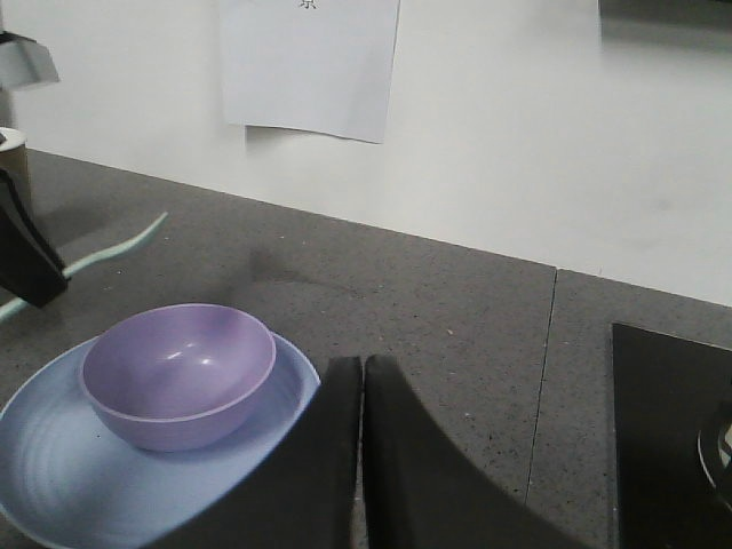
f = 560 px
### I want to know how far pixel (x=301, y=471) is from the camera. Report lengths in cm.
7.5

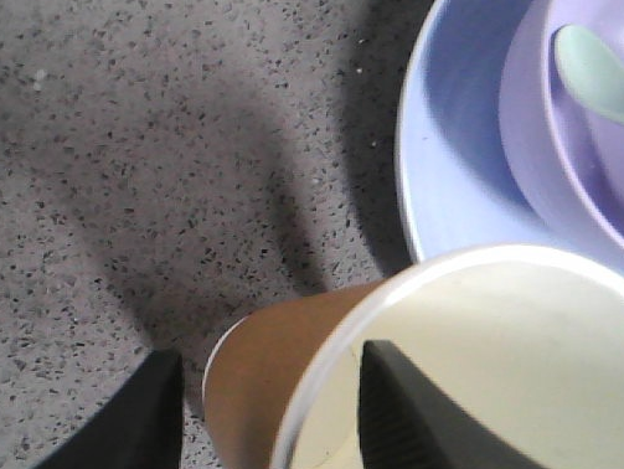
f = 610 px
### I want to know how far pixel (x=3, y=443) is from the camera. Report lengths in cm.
18.6

